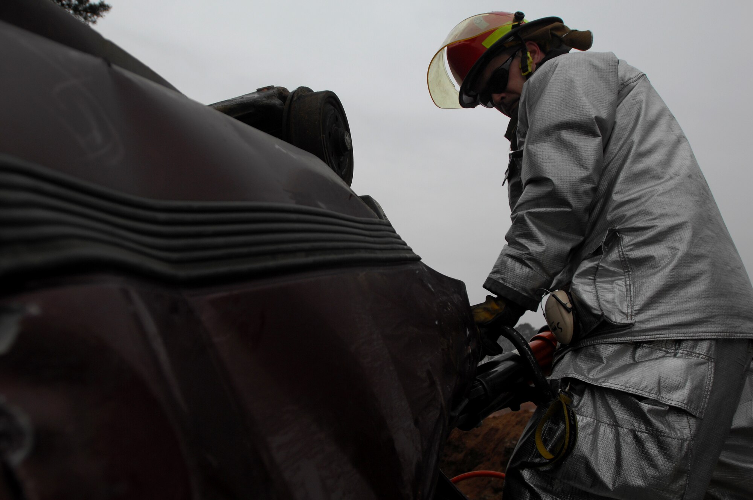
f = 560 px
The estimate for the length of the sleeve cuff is 0.4 ft.
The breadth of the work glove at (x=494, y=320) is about 0.4 ft.
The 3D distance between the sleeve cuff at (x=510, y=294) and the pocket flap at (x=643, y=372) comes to 1.0 ft.
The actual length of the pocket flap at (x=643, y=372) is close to 1.0 ft.
